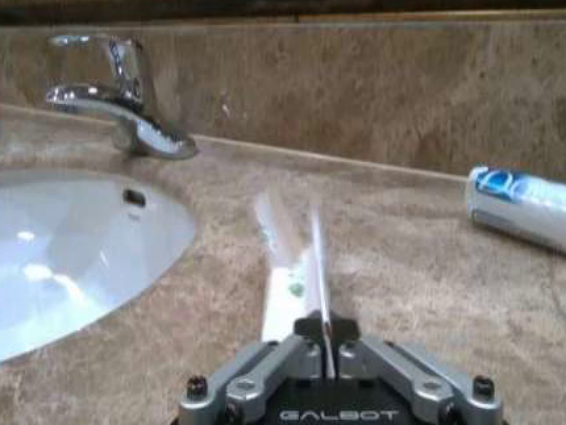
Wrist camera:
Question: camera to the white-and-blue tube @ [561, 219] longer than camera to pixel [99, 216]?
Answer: No.

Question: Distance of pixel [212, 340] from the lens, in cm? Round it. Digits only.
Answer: 27

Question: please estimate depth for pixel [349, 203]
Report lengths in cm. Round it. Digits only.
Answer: 40

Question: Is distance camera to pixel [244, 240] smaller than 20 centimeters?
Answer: No.

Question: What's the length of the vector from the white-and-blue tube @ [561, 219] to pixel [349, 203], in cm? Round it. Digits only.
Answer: 18

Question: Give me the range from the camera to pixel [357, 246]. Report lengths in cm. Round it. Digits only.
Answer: 34

